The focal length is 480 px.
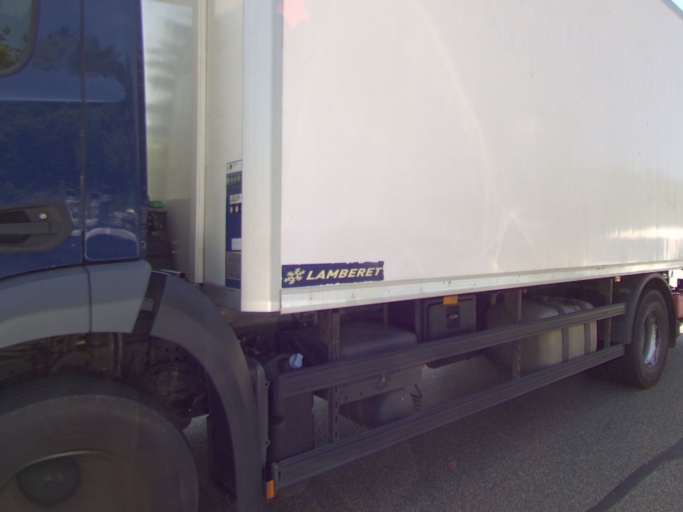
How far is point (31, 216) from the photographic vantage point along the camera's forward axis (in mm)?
1659

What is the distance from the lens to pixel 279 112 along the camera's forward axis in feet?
6.71

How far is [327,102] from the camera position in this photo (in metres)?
2.17

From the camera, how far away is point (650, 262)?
4.53 meters

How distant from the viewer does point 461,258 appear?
2757 mm

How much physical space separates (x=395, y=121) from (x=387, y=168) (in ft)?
0.85

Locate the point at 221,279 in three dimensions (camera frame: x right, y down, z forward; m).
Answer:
(-0.60, 0.11, 2.46)

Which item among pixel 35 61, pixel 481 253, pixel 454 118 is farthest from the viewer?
pixel 481 253

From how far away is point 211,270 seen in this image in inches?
99.1

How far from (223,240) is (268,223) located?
442 millimetres

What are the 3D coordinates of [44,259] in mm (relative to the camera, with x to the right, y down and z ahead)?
(-968, 9, 1644)

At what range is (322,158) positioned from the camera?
7.04 feet

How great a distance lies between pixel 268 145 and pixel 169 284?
3.11 feet

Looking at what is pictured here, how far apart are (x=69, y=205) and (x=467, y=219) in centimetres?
202

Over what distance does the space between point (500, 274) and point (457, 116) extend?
96 cm

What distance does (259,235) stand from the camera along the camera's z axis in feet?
7.09

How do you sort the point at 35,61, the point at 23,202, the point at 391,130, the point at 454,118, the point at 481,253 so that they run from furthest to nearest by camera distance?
1. the point at 481,253
2. the point at 454,118
3. the point at 391,130
4. the point at 35,61
5. the point at 23,202

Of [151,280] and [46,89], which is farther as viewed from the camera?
[151,280]

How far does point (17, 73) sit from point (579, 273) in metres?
3.64

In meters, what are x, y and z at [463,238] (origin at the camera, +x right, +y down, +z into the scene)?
(0.73, -0.10, 2.81)

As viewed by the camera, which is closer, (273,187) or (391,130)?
(273,187)

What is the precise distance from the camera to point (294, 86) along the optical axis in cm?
205

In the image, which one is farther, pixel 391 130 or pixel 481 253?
pixel 481 253
